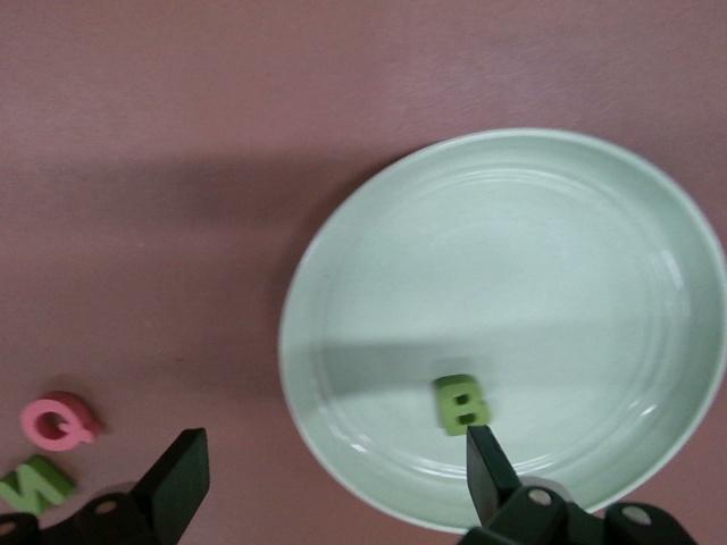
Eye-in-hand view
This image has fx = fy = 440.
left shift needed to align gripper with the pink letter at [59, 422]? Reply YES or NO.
YES
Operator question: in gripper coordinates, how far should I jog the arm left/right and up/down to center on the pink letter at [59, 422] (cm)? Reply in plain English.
Aligning the claw with the pink letter at [59, 422] in gripper coordinates takes 15.9cm left and 3.2cm down.
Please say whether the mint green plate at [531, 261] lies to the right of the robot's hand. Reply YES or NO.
YES
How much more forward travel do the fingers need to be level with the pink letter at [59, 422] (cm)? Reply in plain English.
To be level with the pink letter at [59, 422], the gripper must still advance 7.7cm.
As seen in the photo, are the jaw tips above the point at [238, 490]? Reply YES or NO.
YES.
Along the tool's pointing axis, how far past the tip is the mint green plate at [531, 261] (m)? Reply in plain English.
Moving straight along its axis, the tool tip reaches the level of the mint green plate at [531, 261] after 0.048m.
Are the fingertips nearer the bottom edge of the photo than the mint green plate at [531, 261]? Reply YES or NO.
YES.
